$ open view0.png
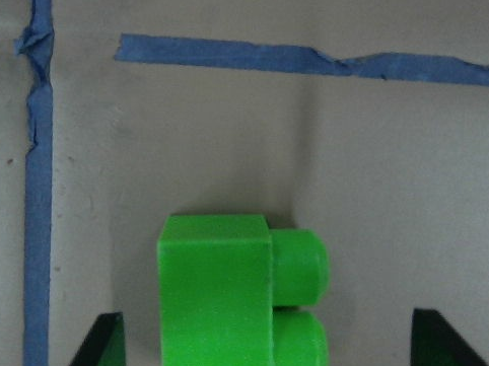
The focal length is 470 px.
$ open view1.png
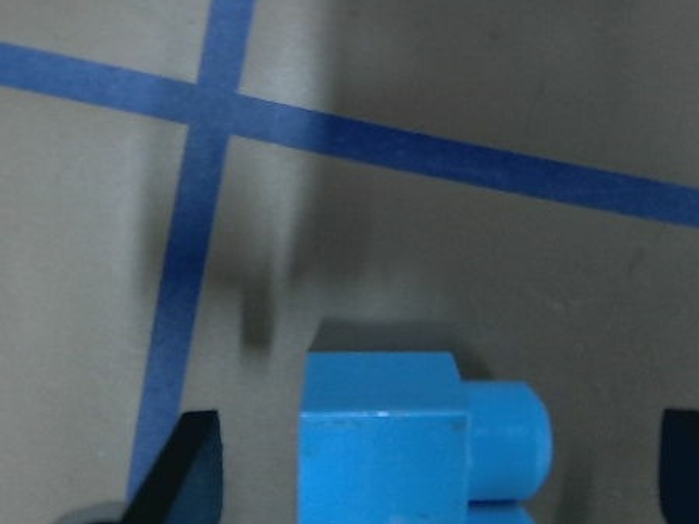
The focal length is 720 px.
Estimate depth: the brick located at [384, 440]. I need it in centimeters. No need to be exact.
16 cm
